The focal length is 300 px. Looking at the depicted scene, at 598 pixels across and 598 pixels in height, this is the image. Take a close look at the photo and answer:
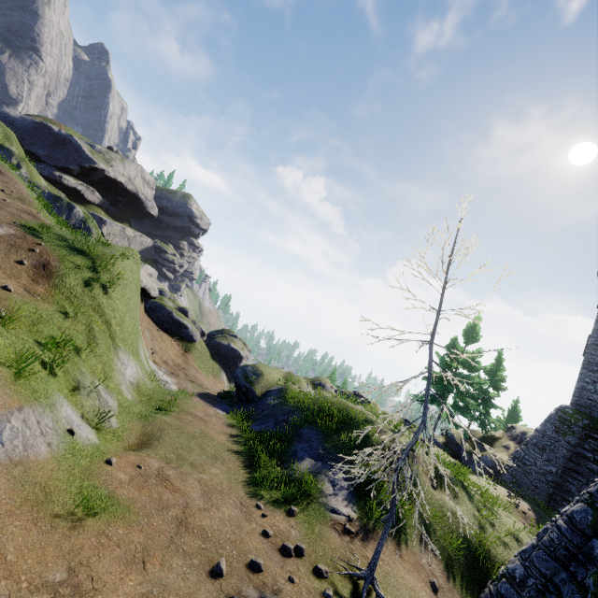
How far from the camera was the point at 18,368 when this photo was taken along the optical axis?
6.94 meters

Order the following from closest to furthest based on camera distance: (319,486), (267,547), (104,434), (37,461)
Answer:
1. (37,461)
2. (267,547)
3. (104,434)
4. (319,486)

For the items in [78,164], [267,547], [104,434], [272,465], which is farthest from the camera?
[78,164]

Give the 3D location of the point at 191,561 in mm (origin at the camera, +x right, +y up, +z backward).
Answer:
(-2061, -5006, -5711)

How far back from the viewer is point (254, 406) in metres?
18.6

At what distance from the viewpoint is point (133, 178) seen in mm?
59781

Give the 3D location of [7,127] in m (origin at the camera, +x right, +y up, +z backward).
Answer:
(-44.60, 26.27, -45.81)

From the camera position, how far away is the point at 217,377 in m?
34.5

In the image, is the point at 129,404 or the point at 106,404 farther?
the point at 129,404

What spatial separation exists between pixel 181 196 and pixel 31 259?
71.2m

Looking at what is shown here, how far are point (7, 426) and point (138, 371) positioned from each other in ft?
33.5

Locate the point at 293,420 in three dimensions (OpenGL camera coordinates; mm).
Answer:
(-259, -6108, -15094)

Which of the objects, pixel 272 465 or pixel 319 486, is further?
pixel 272 465

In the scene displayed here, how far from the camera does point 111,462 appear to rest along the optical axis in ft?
25.1

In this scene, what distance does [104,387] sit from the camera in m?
11.6

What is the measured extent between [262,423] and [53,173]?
55.1 meters

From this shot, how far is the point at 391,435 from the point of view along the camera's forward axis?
22.6 feet

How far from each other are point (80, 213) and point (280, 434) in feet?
110

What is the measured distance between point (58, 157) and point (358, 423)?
60.7 metres

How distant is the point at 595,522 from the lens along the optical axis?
748 cm

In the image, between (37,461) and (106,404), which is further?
(106,404)

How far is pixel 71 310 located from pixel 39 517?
8691 millimetres

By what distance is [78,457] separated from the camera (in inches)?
278
